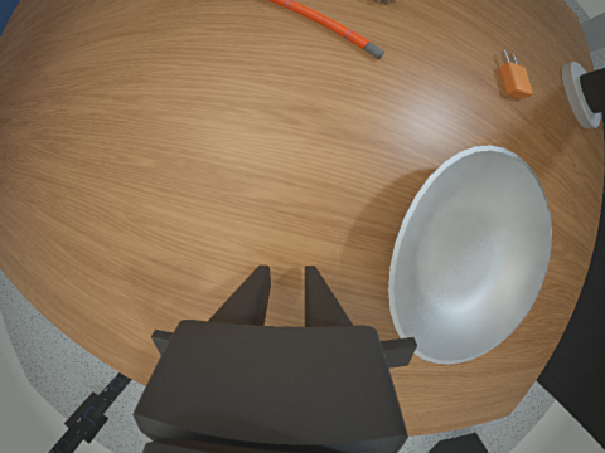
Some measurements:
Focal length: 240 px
The bowl at pixel (470, 256) has a depth from the camera of 6.0 inches.
The picture puts the pen at pixel (318, 19) at a depth of 5.0 inches.
The Euclidean distance from the bowl at pixel (470, 256) to the pen at pixel (318, 19) measures 8.2 inches.
The distance between the lens and the charger at pixel (514, 77) is 4.6 inches.
The estimated depth of pixel (533, 263) from the camera is 5.1 inches.
